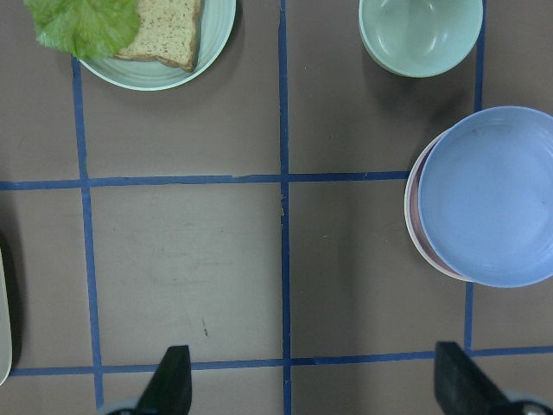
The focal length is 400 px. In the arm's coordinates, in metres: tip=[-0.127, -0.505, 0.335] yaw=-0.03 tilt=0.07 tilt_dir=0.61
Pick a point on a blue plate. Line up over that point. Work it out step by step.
Blue plate: at (486, 183)
Spot straight below the gripper: (275, 236)
Error right in the picture ≈ 0.266 m
Error up in the picture ≈ 0.061 m
Picture right, in the arm's axes = (cos(yaw), sin(yaw)) = (cos(-0.03), sin(-0.03)) = (1.000, -0.030)
Picture up, in the arm's axes = (-sin(yaw), cos(yaw)) = (0.030, 1.000)
Move = error right * picture right + error up * picture up = 0.266 * (1.000, -0.030) + 0.061 * (0.030, 1.000) = (0.268, 0.053) m
New position = tip + move = (-0.127, -0.505) + (0.268, 0.053) = (0.141, -0.452) m
Distance to move = sqrt(0.268^2 + 0.053^2) = 0.273 m
Lined up before the move (within 0.02 m)? 0.273 >= 0.02, so no
